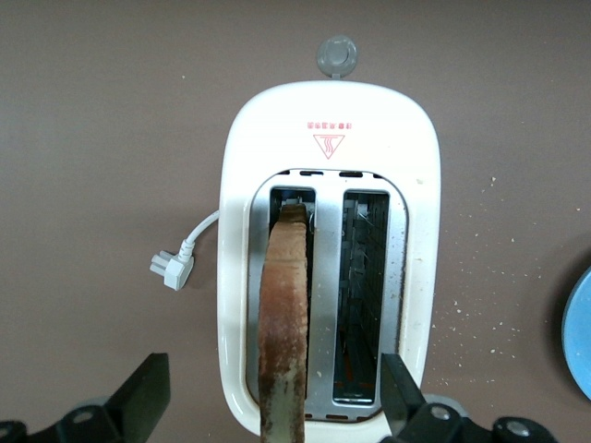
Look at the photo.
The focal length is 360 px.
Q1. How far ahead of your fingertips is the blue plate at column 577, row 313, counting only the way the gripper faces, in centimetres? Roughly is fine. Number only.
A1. 18

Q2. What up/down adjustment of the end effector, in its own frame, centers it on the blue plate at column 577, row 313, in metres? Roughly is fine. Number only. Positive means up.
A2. -0.04

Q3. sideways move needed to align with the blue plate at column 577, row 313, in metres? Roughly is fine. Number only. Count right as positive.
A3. +0.29

